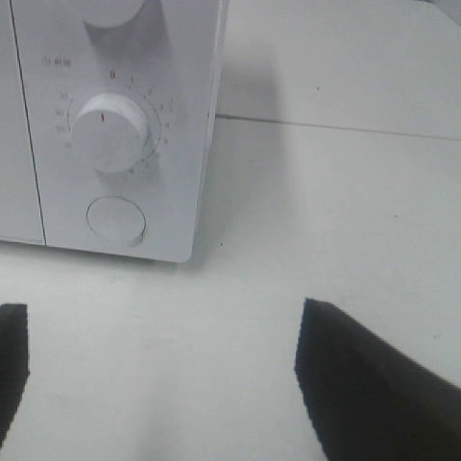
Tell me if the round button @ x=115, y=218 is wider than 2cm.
Yes.
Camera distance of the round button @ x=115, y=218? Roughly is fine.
28cm.
